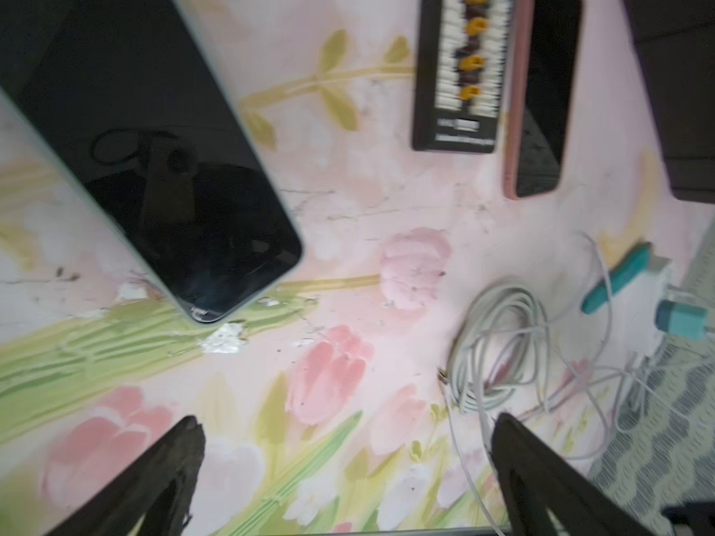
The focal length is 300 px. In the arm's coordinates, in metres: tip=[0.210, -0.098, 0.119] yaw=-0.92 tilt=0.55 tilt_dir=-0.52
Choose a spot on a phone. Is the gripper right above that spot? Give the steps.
Phone: pixel (100, 69)
Going straight down, the gripper lands at: (262, 308)
Error right in the picture ≈ -0.058 m
Error up in the picture ≈ 0.113 m
Picture right, in the arm's axes = (cos(yaw), sin(yaw)) = (cos(-0.92), sin(-0.92)) = (0.606, -0.796)
Picture up, in the arm's axes = (-sin(yaw), cos(yaw)) = (0.796, 0.606)
Move = error right × picture right + error up × picture up = -0.058 × (0.606, -0.796) + 0.113 × (0.796, 0.606) = (0.055, 0.115) m
New position = tip + move = (0.210, -0.098) + (0.055, 0.115) = (0.265, 0.017) m
Distance to move = √(0.055² + 0.115²) = 0.127 m
Lined up (within 0.02 m)? 0.127 ≥ 0.02, so no
